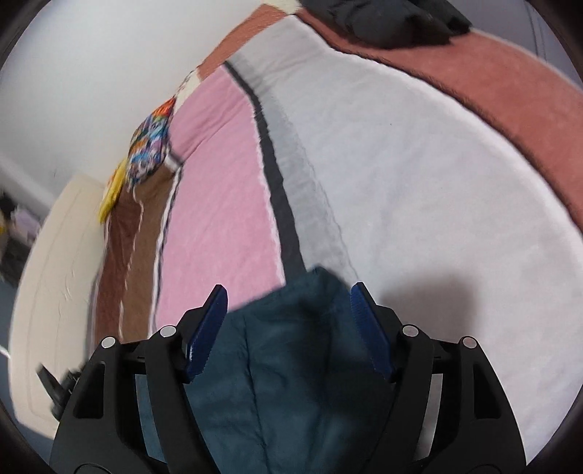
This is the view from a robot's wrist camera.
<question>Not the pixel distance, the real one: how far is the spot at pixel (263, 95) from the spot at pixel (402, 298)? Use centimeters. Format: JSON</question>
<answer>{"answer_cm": 67.6}</answer>
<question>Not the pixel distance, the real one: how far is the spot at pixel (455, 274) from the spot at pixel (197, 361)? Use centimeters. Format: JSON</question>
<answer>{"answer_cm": 19.1}</answer>
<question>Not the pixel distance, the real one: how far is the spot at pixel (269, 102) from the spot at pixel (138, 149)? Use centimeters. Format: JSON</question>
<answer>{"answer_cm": 68.0}</answer>
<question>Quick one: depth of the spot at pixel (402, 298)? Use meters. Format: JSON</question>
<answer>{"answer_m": 0.169}</answer>
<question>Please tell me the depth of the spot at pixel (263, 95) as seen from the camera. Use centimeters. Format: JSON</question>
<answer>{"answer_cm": 60.0}</answer>
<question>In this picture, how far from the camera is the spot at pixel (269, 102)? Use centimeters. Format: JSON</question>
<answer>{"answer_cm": 53.1}</answer>
